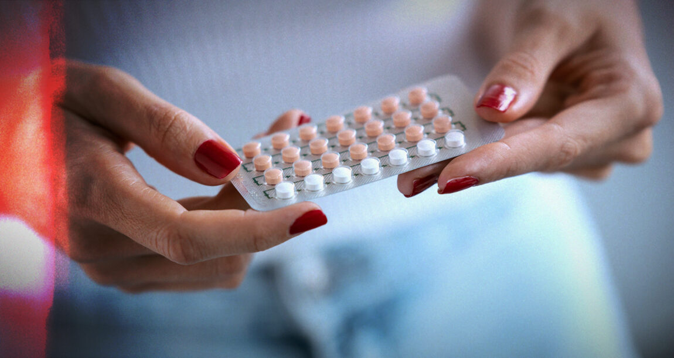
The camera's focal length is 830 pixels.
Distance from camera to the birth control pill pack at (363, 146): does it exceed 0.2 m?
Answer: yes
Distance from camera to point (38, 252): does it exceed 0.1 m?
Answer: yes
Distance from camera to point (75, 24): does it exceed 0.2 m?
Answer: yes
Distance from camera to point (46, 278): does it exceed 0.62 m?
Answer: no
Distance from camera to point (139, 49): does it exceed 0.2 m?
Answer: yes
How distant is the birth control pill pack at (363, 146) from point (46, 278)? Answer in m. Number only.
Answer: 0.120
